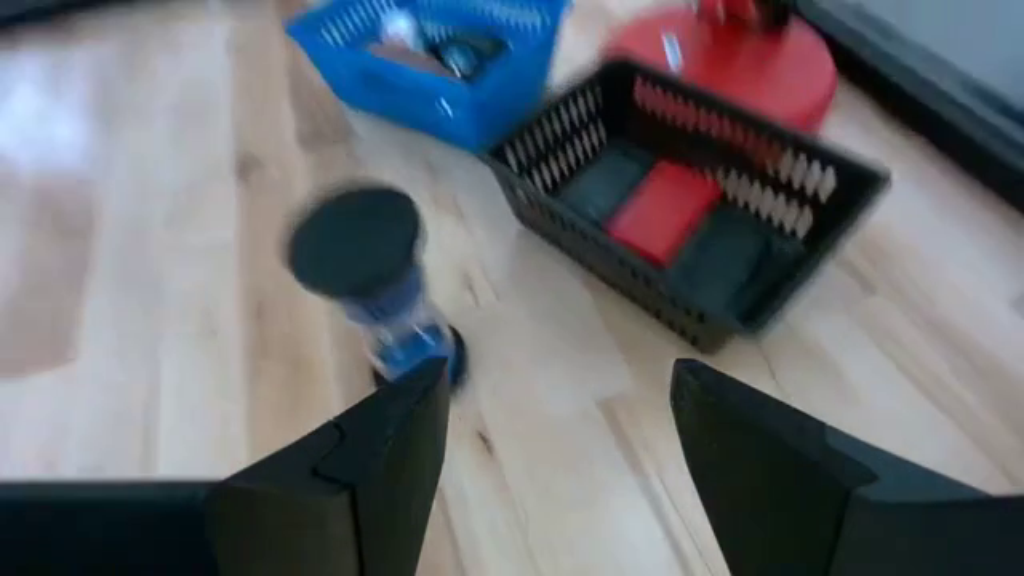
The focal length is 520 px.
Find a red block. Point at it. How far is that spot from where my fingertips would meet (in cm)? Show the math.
Where the fingertips would meet: at (563, 379), depth ≈ 10.9 cm
Red block: at (652, 224), depth ≈ 26.5 cm
Ahead = object depth - fingertip depth = 26.5 - 10.9 = 15.6 cm
Right of the fingertips ≈ 6.0 cm
Down from the fingertips ≈ -5.2 cm
Total distance = √(ahead² + right² + down²) = √(15.6² + 6.0² + (-5.2)²) = 17.5 cm
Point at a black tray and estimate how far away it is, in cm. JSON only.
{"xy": [628, 103], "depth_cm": 29.8}
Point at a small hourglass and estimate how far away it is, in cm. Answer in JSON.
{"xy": [354, 247], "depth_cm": 16.6}
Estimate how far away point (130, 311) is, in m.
0.285
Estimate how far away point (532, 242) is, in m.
0.290
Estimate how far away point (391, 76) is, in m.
0.308
